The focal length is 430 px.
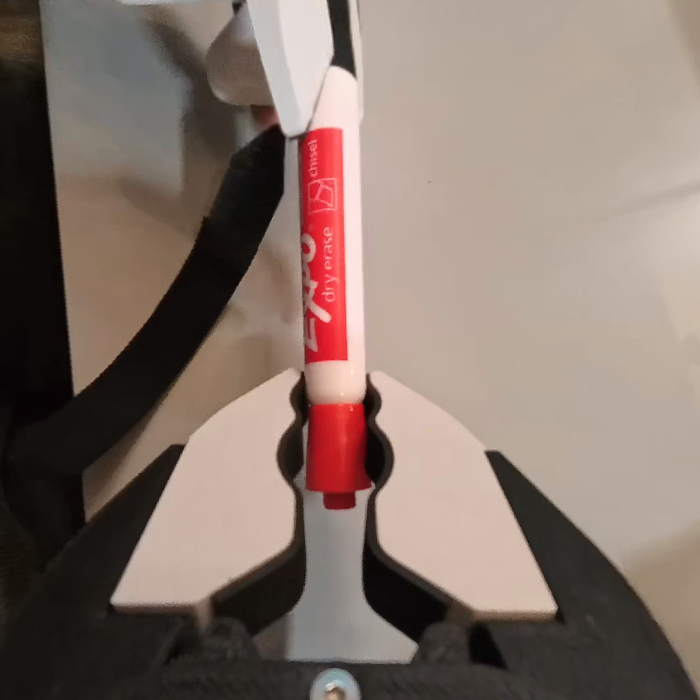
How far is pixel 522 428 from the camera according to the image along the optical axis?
0.21 m

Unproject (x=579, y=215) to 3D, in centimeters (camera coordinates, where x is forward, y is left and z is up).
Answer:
(26.8, -13.4, 7.6)

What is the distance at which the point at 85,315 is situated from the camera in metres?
0.16

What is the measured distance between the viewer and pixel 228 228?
0.16 m

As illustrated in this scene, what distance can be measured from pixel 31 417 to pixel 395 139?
0.25m

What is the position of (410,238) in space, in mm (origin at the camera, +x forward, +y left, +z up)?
(221, -29, 52)

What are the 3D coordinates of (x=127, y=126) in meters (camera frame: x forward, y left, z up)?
(0.188, 0.093, 0.090)

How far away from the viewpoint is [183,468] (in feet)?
0.28

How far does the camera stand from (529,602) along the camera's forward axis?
2.44 inches

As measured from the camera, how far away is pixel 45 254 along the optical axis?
0.834 ft

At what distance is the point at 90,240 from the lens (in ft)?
0.55

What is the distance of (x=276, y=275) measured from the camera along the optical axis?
18.9 cm

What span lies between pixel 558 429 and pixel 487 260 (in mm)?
93

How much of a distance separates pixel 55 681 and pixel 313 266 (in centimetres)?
9.9

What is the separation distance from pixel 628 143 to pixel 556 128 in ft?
0.20

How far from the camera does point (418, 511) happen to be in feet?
0.26
